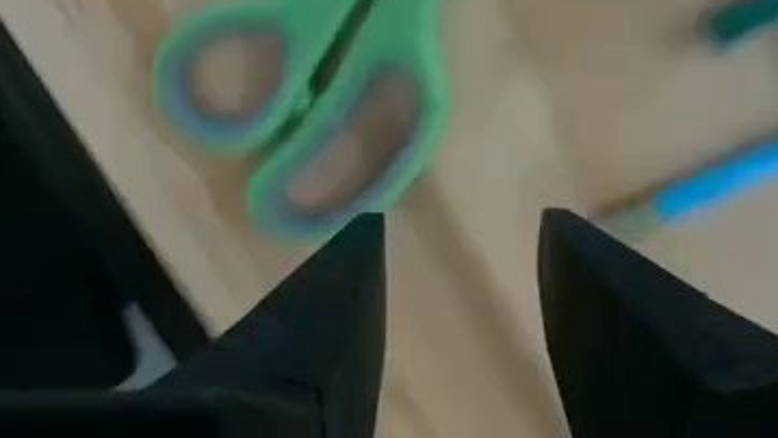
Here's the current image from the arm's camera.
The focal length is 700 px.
Is the robot's tool lined up with the scissors located at x=334, y=83, allowing 50 mm of error? Answer: Yes
By how much should the gripper move forward to bring its tips level with the scissors located at x=334, y=83? (Unit: mm) Answer: 82 mm
